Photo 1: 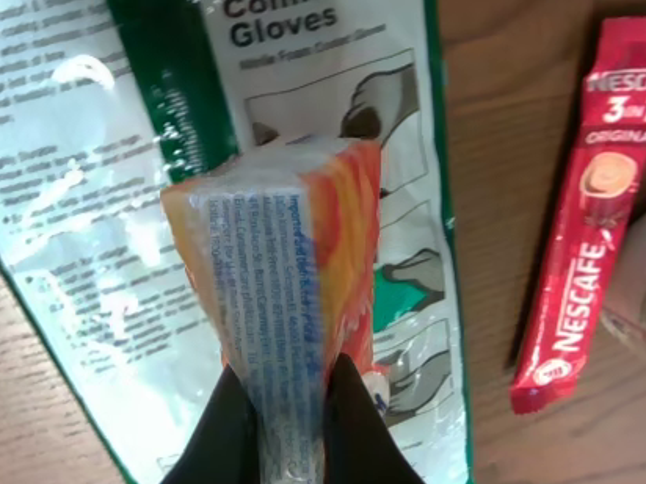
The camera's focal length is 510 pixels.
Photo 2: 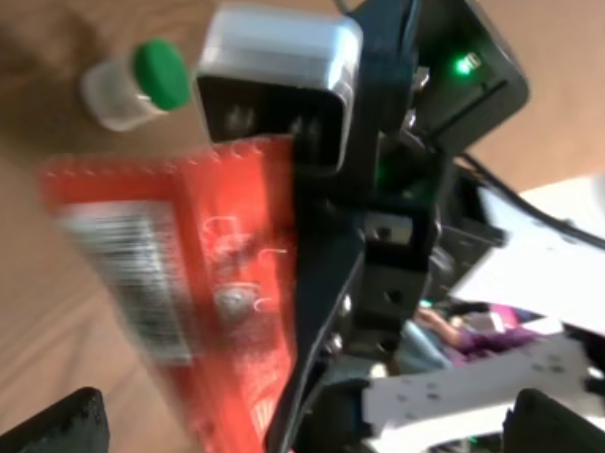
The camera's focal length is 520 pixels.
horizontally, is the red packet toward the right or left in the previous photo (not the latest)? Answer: Right.
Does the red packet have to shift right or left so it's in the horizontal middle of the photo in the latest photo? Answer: Right.
